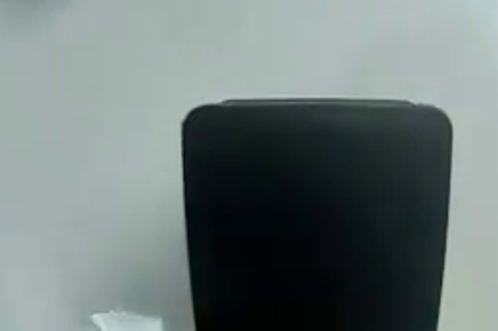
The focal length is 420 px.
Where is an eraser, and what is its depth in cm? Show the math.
Location: (317, 294)
Opposite edges: (196, 318), (437, 318)
Span in pixels = 437 - 196 = 241 px
True span ≈ 4.9 cm
Depth = focal length · true span / span in pixels = 420 · 4.9 / 241 = 8.5 cm
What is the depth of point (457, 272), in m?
0.128
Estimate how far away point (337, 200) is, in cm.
7.6
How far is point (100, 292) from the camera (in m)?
0.152
